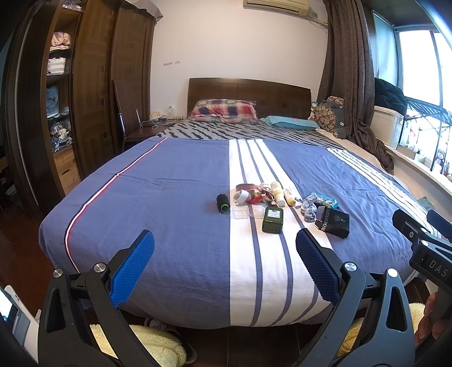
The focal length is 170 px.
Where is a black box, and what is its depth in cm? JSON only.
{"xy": [333, 222], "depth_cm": 31.6}
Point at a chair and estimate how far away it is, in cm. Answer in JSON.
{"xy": [127, 118], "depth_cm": 144.6}
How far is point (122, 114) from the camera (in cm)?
133.5
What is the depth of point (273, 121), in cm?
158.6
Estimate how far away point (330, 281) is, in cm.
6.0
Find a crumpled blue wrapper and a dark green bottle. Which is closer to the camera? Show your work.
Crumpled blue wrapper: at (323, 200), depth ≈ 40.8 cm
Dark green bottle: at (272, 219), depth ≈ 33.0 cm
Depths: 33.0 < 40.8
Answer: dark green bottle
